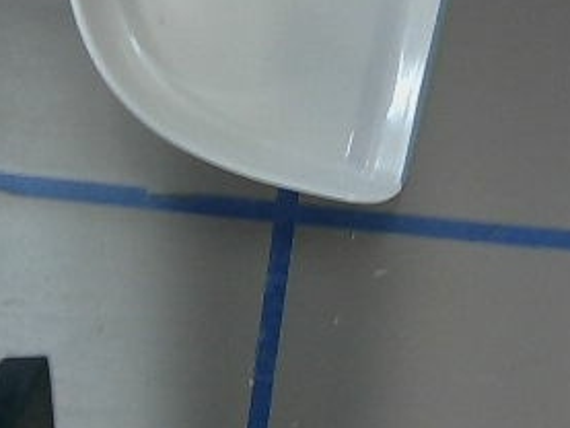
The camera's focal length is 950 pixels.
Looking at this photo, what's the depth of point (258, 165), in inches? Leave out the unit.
16.1

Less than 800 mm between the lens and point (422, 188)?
Yes.

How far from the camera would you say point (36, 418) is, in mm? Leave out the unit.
131

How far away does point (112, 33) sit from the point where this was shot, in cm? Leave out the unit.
40.6

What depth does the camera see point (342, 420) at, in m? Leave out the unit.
0.450

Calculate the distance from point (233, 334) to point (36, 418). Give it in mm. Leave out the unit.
308

